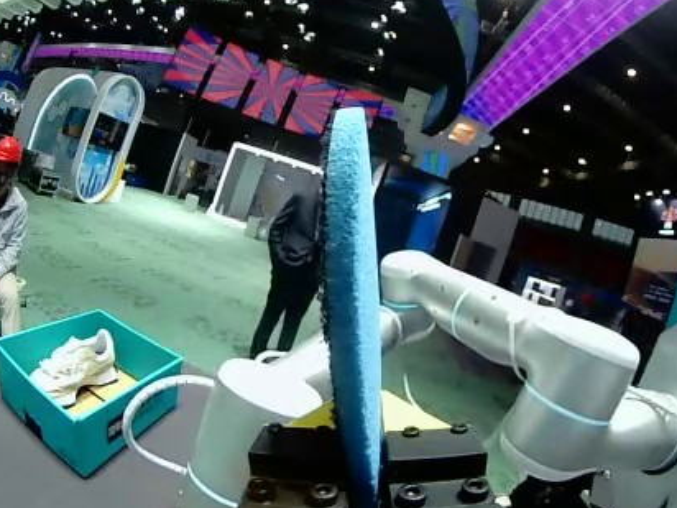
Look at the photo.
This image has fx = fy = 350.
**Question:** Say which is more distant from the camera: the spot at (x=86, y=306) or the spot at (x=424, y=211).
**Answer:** the spot at (x=424, y=211)

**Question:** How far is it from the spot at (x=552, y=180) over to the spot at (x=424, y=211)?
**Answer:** 2.60 meters

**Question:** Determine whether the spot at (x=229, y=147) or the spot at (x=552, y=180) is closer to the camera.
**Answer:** the spot at (x=552, y=180)

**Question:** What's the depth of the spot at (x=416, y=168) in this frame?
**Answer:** 6.35 meters

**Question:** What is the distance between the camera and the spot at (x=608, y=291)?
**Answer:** 4.29 meters

